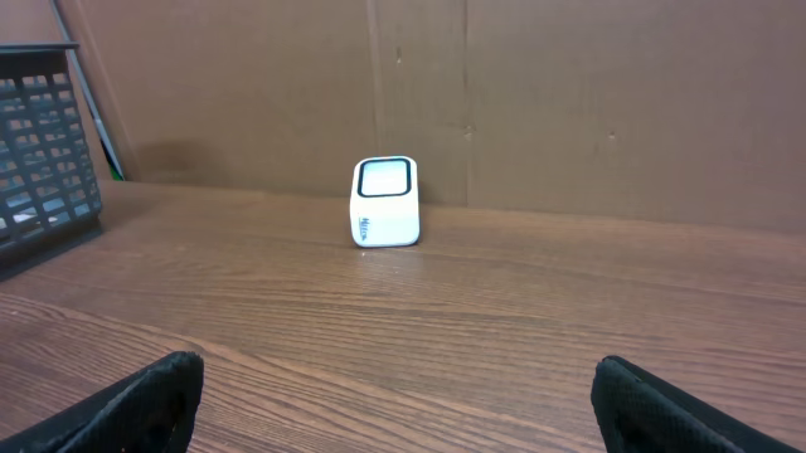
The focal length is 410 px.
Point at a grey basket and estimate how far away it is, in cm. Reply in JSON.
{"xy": [48, 186], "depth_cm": 56.2}
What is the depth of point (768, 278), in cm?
41.8
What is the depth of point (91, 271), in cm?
54.5
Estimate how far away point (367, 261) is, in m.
0.52
